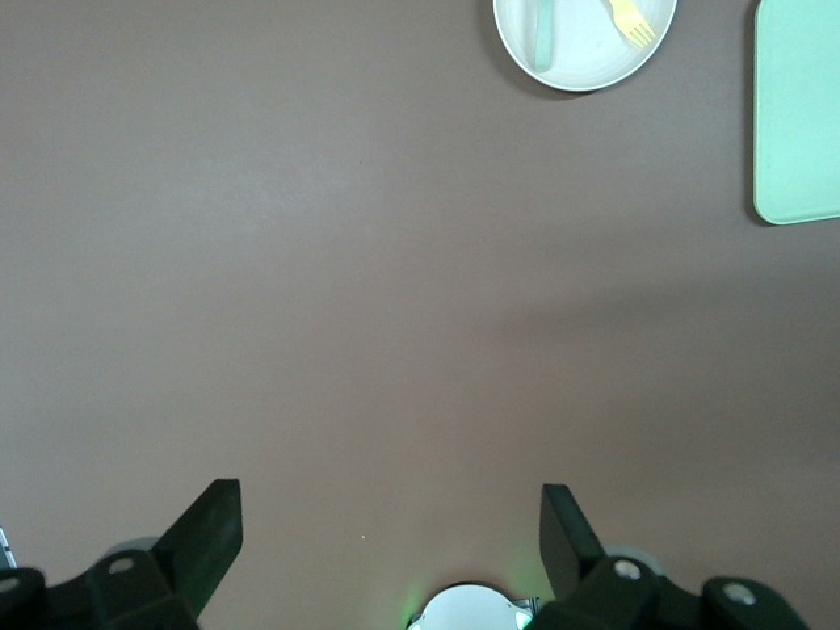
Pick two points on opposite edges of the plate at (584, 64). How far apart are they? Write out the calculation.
Actual size ≈ 17.3 cm
Edge pixels: (504, 46), (658, 46)
Apparent size = 658 - 504 = 154 px
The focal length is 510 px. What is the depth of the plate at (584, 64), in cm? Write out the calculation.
Distance = focal length * actual size / apparent size = 510 * 17.3 / 154 = 57.3 cm
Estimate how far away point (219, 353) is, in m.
0.672
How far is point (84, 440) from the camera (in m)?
0.704
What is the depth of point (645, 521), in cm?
70.9
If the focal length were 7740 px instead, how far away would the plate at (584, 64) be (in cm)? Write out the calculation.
Distance = focal length * actual size / apparent size = 7740 * 17.3 / 154 = 869.5 cm
